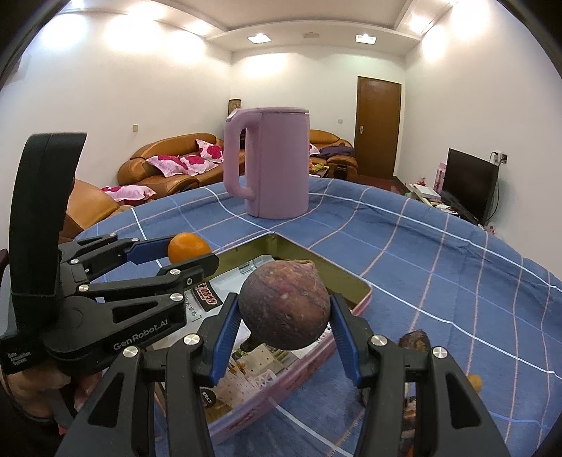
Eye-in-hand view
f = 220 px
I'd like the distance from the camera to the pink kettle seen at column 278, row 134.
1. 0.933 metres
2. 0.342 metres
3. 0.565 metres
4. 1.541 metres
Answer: 2
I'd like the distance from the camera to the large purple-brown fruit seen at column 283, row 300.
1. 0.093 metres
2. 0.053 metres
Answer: 1
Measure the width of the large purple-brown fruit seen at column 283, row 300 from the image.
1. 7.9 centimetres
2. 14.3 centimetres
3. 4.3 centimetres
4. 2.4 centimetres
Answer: 3
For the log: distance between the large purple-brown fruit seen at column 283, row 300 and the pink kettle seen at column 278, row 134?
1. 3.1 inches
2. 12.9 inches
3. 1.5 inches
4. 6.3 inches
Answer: 2
